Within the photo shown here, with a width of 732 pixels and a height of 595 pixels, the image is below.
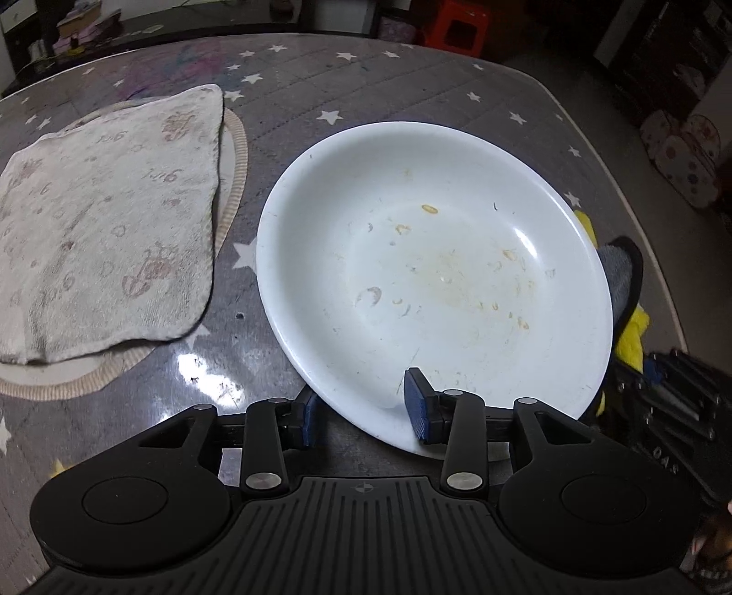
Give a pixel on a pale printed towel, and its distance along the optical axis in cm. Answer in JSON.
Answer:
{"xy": [110, 219], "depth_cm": 19.8}

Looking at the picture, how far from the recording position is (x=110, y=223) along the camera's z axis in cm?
19.7

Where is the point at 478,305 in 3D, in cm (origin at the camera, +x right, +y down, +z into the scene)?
(6.4, 0.2, 18.4)

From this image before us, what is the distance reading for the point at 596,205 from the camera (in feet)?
0.983

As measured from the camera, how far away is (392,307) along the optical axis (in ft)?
0.589

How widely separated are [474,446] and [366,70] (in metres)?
0.399

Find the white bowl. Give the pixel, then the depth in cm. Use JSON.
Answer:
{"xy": [435, 283], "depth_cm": 18.9}

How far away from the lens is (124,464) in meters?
0.056

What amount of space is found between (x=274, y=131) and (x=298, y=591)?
0.298m

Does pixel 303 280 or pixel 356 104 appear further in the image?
pixel 356 104

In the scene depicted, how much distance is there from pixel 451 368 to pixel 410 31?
193.3 cm

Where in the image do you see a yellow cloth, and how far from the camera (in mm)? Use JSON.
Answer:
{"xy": [633, 338], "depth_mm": 171}

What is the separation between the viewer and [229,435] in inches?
3.60

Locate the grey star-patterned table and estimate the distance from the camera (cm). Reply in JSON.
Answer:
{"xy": [366, 86], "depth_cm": 31.4}

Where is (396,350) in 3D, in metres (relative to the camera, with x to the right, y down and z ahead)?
(0.016, 0.025, 0.168)

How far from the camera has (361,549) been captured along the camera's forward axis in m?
0.046

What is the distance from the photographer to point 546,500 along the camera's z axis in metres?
0.051

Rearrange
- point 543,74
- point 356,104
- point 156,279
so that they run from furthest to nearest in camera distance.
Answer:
point 543,74
point 356,104
point 156,279

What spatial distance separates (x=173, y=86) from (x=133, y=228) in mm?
208

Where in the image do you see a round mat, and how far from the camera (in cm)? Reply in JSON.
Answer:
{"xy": [235, 169], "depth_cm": 23.4}

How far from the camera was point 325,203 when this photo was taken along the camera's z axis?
0.185 meters

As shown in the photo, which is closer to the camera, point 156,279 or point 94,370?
point 94,370
